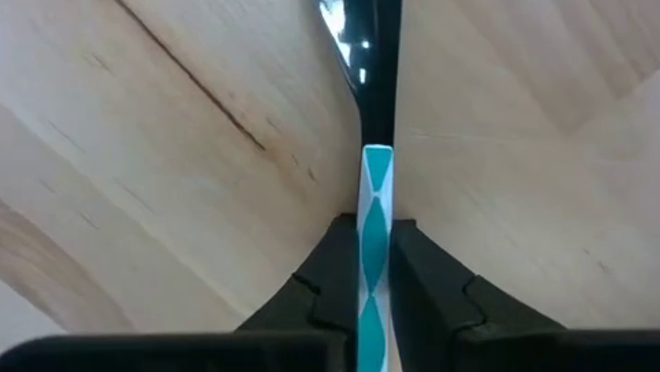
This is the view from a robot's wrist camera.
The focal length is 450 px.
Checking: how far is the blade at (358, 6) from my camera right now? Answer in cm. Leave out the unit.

8.4

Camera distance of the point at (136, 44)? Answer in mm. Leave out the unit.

96

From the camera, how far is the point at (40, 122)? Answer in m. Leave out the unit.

0.105

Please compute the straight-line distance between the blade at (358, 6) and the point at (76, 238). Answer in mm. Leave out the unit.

93

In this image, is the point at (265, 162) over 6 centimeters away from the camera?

Yes.

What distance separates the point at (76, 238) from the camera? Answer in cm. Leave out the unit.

11.8

